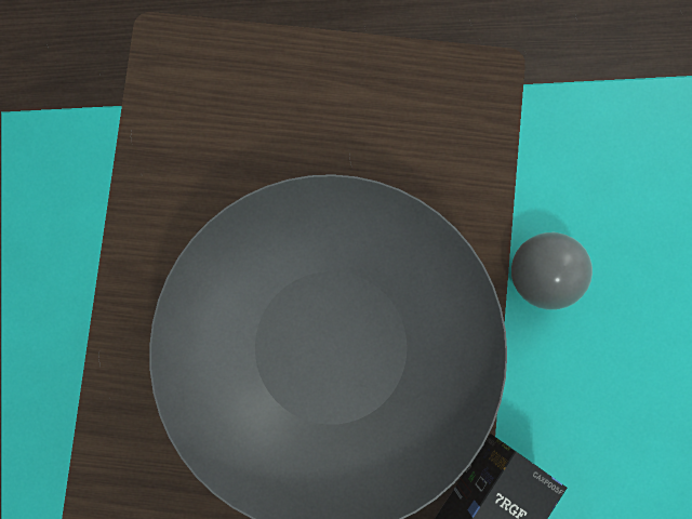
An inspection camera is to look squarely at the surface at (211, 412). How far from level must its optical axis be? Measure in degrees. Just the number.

45

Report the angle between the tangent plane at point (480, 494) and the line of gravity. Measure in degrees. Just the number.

1

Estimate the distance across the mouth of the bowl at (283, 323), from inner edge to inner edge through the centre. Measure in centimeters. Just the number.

23.0

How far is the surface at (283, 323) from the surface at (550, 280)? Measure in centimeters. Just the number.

19.8

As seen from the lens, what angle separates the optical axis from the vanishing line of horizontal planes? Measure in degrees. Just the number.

84

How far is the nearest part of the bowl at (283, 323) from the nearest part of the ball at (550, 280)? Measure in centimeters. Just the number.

3.4

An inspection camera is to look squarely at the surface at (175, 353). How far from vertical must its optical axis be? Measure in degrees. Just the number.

61

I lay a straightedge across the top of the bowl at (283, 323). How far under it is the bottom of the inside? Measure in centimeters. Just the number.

7.4

